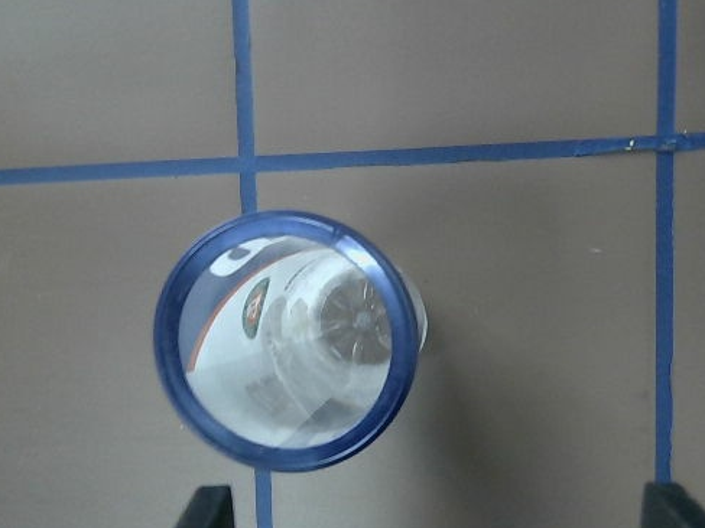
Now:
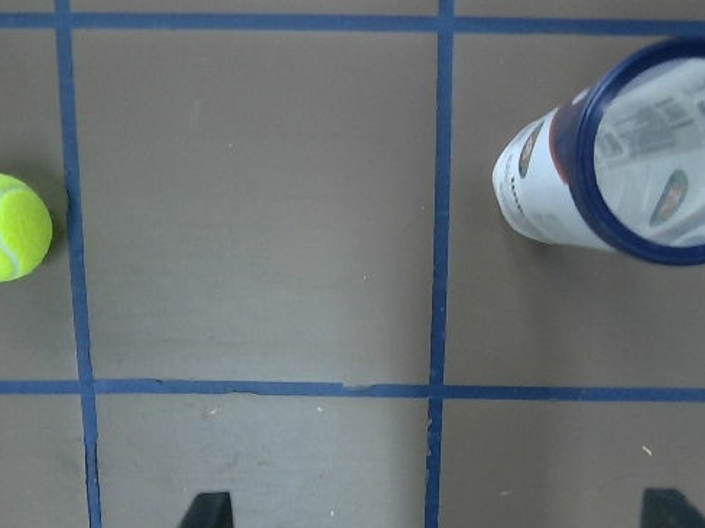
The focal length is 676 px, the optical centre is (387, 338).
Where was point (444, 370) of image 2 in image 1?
[272, 525]
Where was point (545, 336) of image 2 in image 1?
[378, 485]
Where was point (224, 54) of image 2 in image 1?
[30, 207]
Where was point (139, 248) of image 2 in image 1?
out of view
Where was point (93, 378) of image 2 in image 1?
out of view
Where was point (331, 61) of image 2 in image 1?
[134, 208]
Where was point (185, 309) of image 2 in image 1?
[1, 465]
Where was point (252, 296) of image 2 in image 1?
[67, 450]
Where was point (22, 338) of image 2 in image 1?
out of view
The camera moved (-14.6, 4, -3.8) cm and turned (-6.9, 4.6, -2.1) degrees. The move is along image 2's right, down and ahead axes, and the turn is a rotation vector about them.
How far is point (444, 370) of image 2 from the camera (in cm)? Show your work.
Match in image 1: (272, 525)
Lens distortion: small
Without the rotation = (272, 525) rotated by (6.9, -4.6, 2.1) degrees = (214, 437)
Shift in x = 214 - 444 = -230 px
Pixels from centre = 214 - 387 = -173 px
Depth = (focal length × move right - pixels from centre × move ahead) / shift = (676 × (-14.6) - (-173) × (-3.8)) / (-230) = (-9869.6 - 657.4) / (-230) = -10527 / (-230) = 45.8 cm
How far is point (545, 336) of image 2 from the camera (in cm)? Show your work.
Match in image 1: (378, 485)
Lens distortion: small
Without the rotation = (378, 485) rotated by (6.9, -4.6, 2.1) degrees = (320, 401)
Shift in x = 320 - 545 = -225 px
Pixels from centre = 320 - 387 = -67 px
Depth = (focal length × move right - pixels from centre × move ahead) / shift = (676 × (-14.6) - (-67) × (-3.8)) / (-225) = (-9869.6 - 254.6) / (-225) = -10124.2 / (-225) = 45.0 cm
